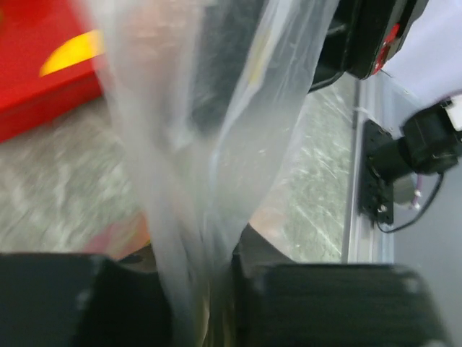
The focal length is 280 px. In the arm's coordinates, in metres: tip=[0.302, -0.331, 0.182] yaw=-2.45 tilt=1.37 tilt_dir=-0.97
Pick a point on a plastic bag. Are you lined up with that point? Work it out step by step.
Plastic bag: at (207, 79)
Where the gripper would land, going straight down: (158, 260)
Gap right in the image: about -0.030 m (measured parallel to the ground, though from here the point appears right of the landing spot)
Gap up in the image: about 0.022 m
Image right, in the arm's axes = (cos(yaw), sin(yaw)) = (cos(-2.45), sin(-2.45)) = (-0.770, -0.638)
Image up, in the arm's axes = (-sin(yaw), cos(yaw)) = (0.638, -0.770)
Move = gap right * image right + gap up * image up = -0.030 * (-0.770, -0.638) + 0.022 * (0.638, -0.770) = (0.037, 0.002) m
New position = tip + move = (0.302, -0.331) + (0.037, 0.002) = (0.339, -0.329) m
Distance to move = sqrt(0.037^2 + 0.002^2) = 0.037 m
Lined up (within 0.02 m)? 0.037 >= 0.02, so no
